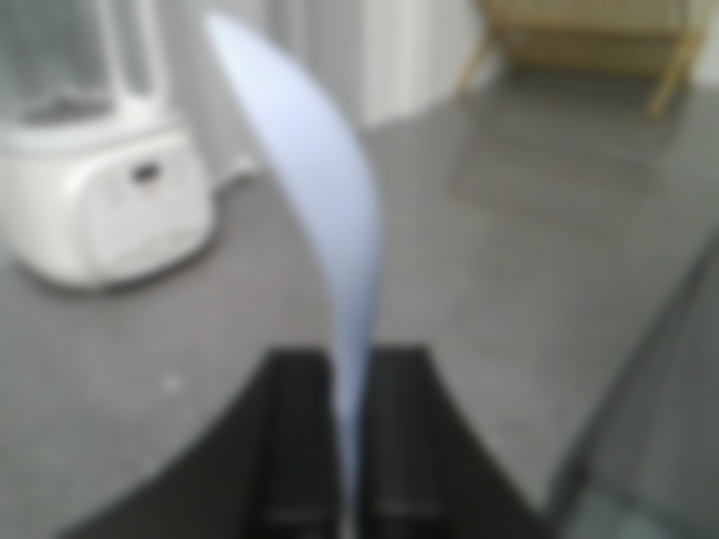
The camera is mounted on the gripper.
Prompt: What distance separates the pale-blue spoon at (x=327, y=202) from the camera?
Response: 0.095m.

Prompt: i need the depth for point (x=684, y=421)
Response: 1.032m.

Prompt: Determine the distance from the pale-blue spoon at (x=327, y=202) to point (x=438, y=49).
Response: 1.203m.

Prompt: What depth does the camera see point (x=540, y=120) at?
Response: 1.102m.

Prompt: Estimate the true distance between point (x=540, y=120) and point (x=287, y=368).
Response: 1.103m.

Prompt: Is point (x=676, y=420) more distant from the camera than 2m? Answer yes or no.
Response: No.

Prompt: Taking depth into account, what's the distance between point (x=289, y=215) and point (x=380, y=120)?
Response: 0.441m.

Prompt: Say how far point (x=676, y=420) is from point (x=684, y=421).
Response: 0.013m.

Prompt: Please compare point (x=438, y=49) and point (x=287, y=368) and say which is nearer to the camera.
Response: Point (x=287, y=368).

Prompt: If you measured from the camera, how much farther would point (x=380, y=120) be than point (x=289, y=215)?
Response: 0.357m.

